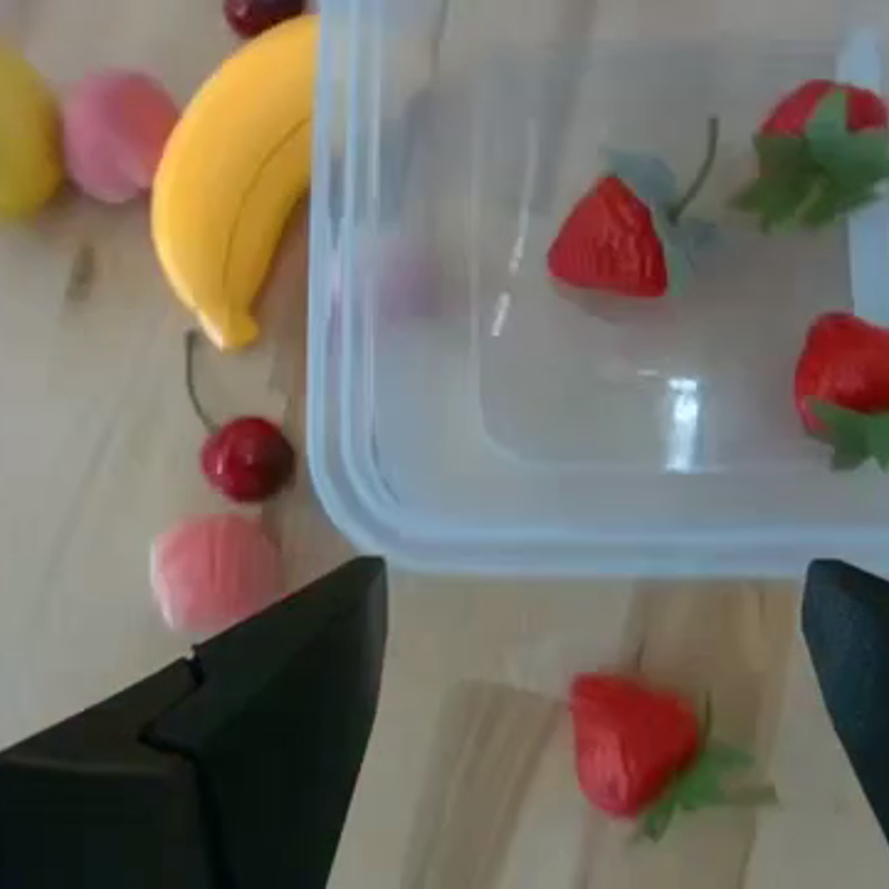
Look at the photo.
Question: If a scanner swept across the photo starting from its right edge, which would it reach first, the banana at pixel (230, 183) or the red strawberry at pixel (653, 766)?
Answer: The red strawberry.

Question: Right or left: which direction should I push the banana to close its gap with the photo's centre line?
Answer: Right.

